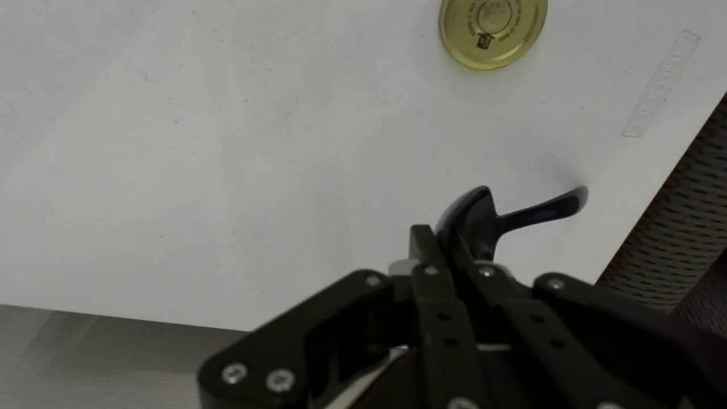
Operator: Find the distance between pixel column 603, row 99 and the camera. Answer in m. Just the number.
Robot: 0.300
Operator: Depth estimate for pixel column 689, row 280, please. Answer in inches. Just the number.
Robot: 18.7
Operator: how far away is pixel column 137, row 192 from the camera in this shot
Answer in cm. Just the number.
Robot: 32.2
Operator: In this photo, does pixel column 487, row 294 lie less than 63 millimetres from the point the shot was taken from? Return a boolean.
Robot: False
